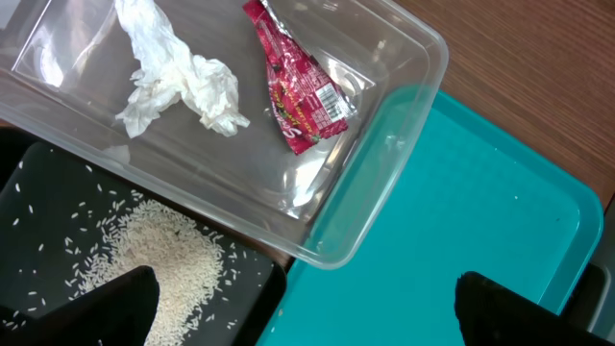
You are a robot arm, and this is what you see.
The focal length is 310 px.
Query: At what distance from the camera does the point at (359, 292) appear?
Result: Around 13.1 in
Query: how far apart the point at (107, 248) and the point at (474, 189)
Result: Around 15.0 in
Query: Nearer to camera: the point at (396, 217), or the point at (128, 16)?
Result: The point at (128, 16)
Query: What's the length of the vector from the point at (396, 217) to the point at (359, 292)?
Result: Around 3.5 in
